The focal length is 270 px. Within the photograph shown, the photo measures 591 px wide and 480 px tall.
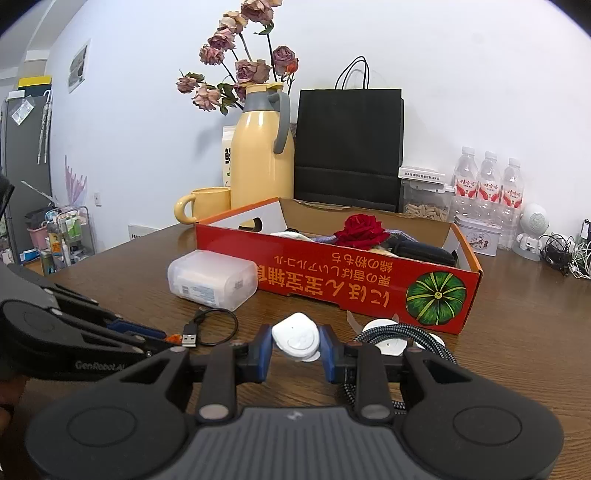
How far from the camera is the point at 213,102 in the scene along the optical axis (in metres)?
0.559

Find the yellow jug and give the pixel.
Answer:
(261, 162)

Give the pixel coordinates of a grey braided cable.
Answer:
(399, 334)

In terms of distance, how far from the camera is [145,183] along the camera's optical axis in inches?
41.59

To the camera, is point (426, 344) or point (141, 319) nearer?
point (426, 344)

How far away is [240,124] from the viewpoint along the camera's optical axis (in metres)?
0.511

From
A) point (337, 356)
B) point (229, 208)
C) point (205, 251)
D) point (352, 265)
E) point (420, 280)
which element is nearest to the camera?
point (337, 356)

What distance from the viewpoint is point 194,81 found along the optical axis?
60.0 cm

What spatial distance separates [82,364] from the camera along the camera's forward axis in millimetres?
90

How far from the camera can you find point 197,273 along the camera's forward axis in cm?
27.0

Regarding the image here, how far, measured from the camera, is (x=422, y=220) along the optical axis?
1.368 feet

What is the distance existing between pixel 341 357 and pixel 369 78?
2.251ft

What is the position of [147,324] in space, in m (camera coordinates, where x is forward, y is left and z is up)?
(0.242, 0.149, -0.058)

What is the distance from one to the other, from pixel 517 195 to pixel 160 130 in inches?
48.27

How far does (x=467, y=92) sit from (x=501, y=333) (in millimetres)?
590

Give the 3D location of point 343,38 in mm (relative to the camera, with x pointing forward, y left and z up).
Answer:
(546, -128, 619)

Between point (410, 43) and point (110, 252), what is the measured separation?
2.754ft

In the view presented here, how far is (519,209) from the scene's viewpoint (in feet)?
1.560

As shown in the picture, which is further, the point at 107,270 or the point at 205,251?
the point at 107,270
